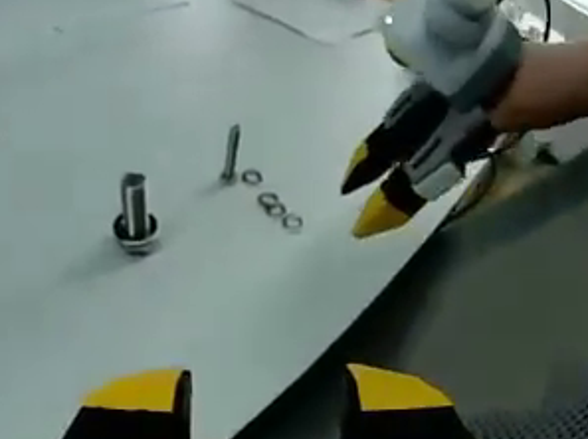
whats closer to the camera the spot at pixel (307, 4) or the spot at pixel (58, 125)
spot at pixel (58, 125)
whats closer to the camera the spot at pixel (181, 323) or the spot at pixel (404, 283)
spot at pixel (181, 323)
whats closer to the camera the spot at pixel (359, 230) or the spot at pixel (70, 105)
spot at pixel (359, 230)
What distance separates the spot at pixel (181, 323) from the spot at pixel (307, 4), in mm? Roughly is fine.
738
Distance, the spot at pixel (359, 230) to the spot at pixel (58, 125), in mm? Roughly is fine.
326
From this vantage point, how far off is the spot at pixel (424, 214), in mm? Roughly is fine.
422
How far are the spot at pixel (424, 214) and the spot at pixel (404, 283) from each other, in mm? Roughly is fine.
87
